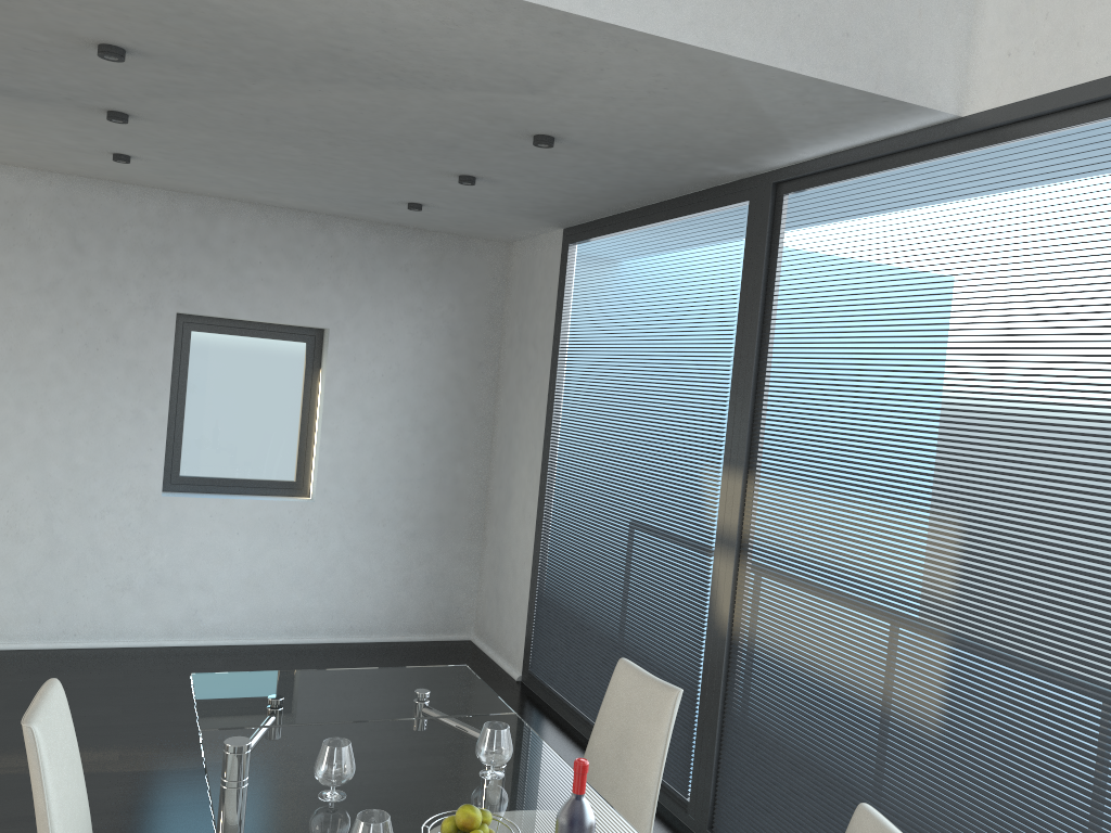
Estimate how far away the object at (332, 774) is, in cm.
231.9
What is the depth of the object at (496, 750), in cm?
253.3
